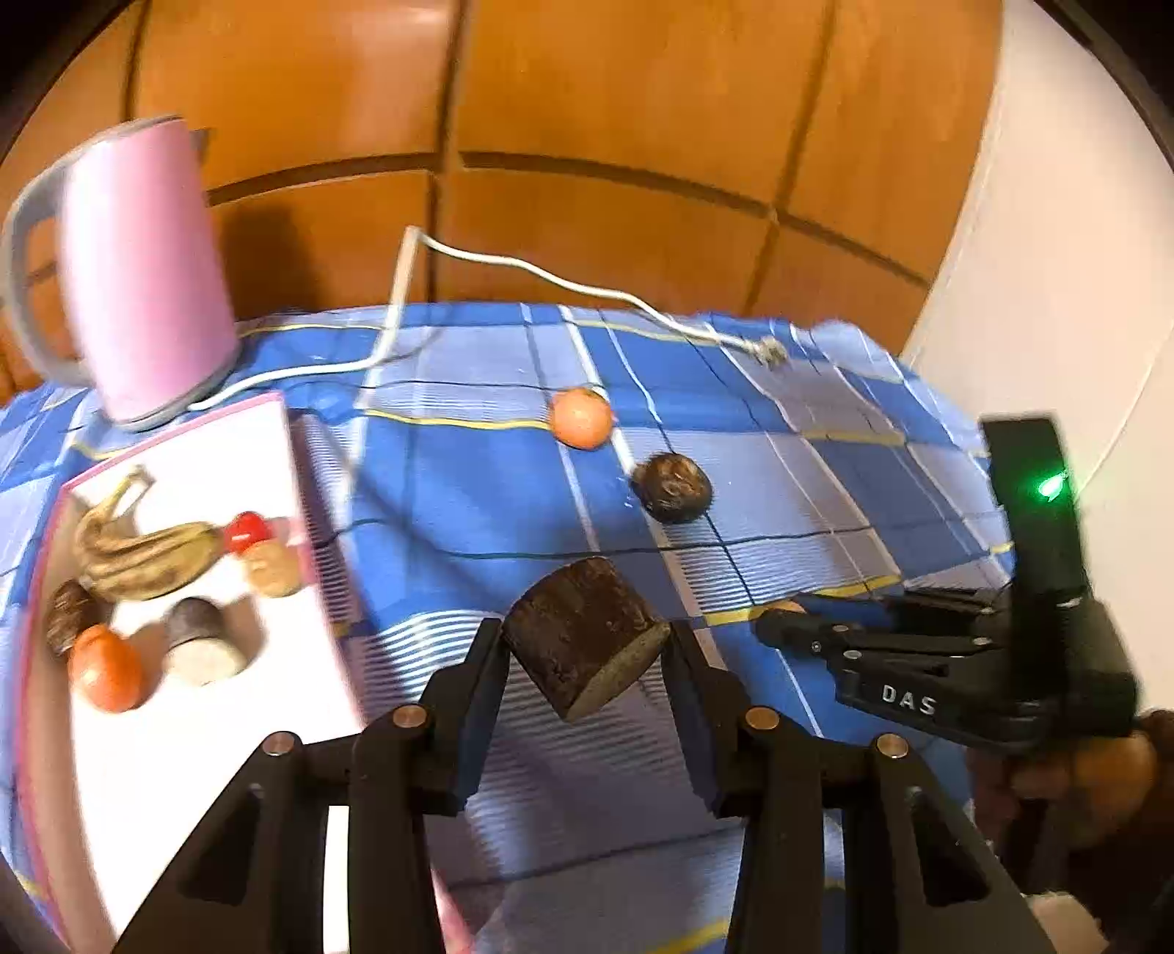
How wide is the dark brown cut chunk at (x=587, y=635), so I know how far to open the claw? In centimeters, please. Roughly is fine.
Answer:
About 3 cm across.
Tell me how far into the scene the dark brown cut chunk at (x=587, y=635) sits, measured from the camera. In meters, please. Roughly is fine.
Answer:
About 0.10 m.
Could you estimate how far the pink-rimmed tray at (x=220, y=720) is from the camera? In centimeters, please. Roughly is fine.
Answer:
It's about 12 cm away.
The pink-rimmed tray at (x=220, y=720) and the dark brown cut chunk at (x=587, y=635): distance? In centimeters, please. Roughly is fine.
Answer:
Estimated: 16 cm.
